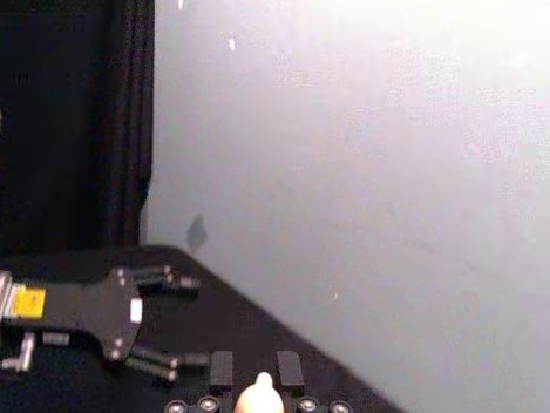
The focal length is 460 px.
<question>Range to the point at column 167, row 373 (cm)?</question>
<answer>31 centimeters</answer>
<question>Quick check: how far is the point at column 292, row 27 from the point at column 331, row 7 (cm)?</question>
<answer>7 centimeters</answer>
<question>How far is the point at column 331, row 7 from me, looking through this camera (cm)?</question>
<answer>56 centimeters</answer>
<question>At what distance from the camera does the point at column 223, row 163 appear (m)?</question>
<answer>0.75 meters</answer>
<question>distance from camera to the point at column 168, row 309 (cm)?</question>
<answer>64 centimeters</answer>
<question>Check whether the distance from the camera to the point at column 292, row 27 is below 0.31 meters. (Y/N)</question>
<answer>N</answer>
